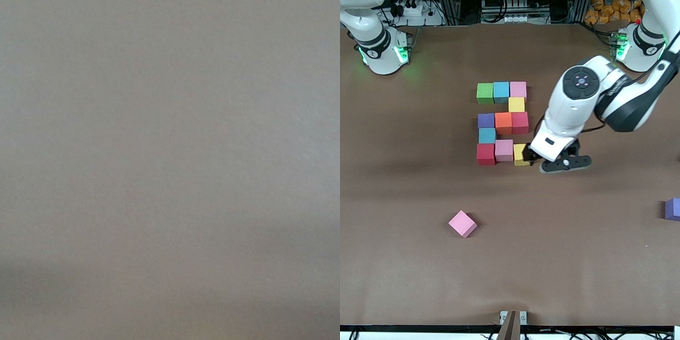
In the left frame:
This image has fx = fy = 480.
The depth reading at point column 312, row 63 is 0.37 metres.
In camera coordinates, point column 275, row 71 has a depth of 0.37 metres.
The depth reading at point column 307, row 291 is 0.38 metres.
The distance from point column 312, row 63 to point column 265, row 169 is 0.09 metres.
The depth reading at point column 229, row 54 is 0.37 metres.
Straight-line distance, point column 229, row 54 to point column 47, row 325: 0.25 metres.
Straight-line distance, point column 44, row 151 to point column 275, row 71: 0.19 metres.
